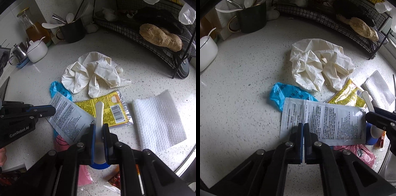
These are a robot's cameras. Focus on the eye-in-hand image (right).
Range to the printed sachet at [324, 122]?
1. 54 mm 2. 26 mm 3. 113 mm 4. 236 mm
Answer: 3
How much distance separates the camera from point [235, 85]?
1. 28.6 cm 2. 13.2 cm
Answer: 2
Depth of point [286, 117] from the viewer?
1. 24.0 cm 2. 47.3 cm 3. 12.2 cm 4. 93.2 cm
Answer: 3
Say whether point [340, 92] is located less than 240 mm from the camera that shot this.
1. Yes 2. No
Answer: 1
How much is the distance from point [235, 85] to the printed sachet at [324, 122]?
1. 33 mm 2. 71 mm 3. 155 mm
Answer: 3
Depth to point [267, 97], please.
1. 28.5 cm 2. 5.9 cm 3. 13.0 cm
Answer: 3
